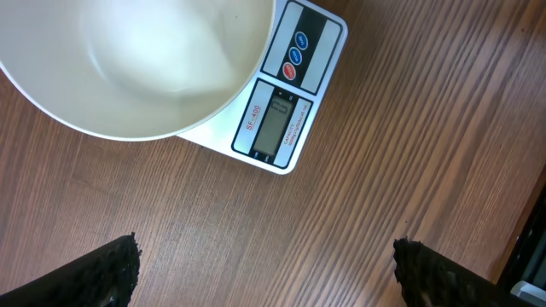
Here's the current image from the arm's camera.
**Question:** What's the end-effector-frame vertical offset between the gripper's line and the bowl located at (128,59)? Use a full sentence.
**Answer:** In the wrist view, the vertical jog that puts the tool tip in line with the bowl located at (128,59) is 43 millimetres up.

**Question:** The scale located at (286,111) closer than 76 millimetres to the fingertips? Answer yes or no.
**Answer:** no

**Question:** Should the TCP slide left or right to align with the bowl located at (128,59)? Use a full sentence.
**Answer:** To line up with the bowl located at (128,59), the gripper must shift left.

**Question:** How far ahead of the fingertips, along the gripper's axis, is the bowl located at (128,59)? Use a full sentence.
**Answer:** Moving straight along its axis, the tool tip reaches the level of the bowl located at (128,59) after 170 millimetres.

